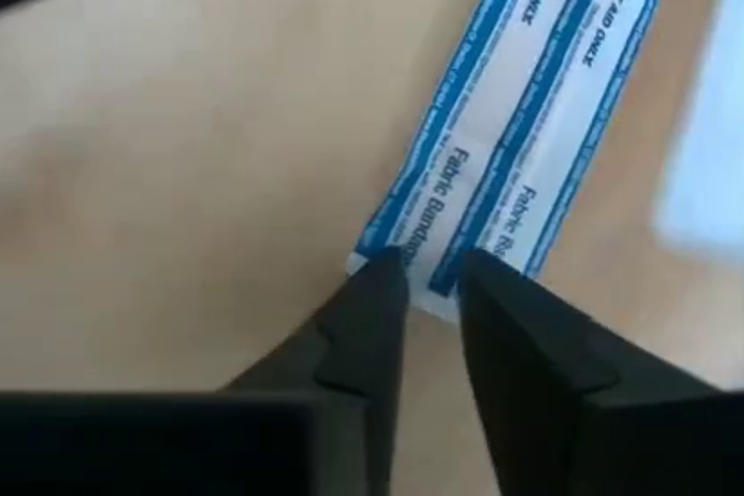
Prompt: Q: how far are the fingertips from the blue-and-white bandage strip at pixel (531, 98)?
A: 0.009 meters B: 0.038 meters C: 0.079 meters D: 0.018 meters
Response: B

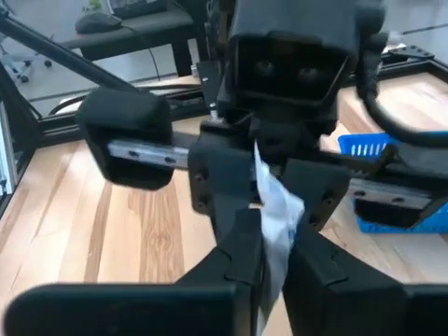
Prompt: Q: how far are the fingertips from the crumpled white strip at pixel (273, 214)?
A: 0.022 meters B: 0.075 meters C: 0.140 meters D: 0.040 meters
Response: A

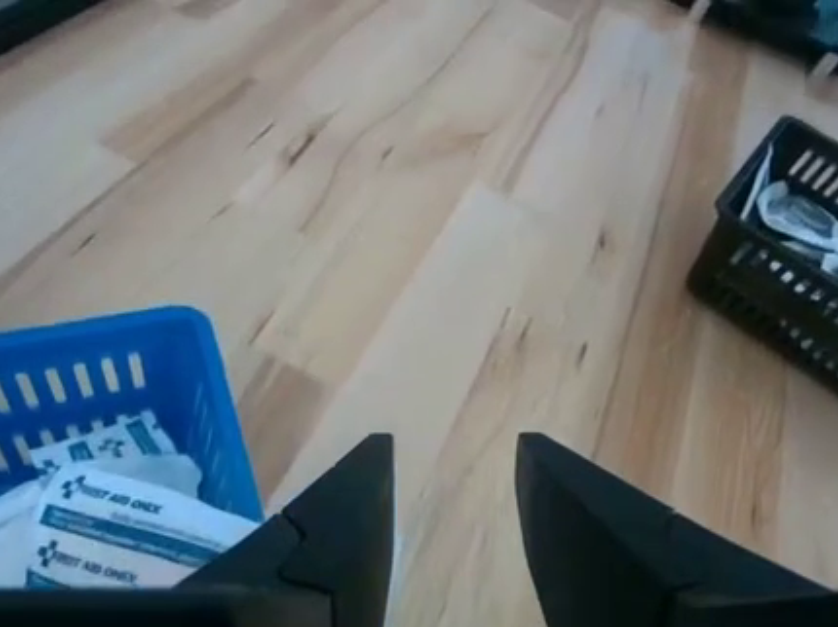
Prompt: Q: how far are the fingertips from the blue tray at pixel (67, 511)?
A: 0.103 meters B: 0.147 meters C: 0.072 meters
Response: A

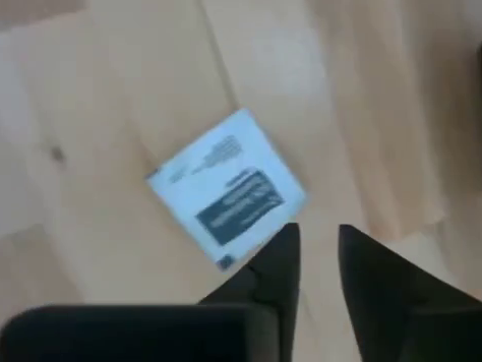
Prompt: Q: how far are the fingertips from the packet at pixel (226, 189)?
A: 0.030 meters B: 0.060 meters
Response: B

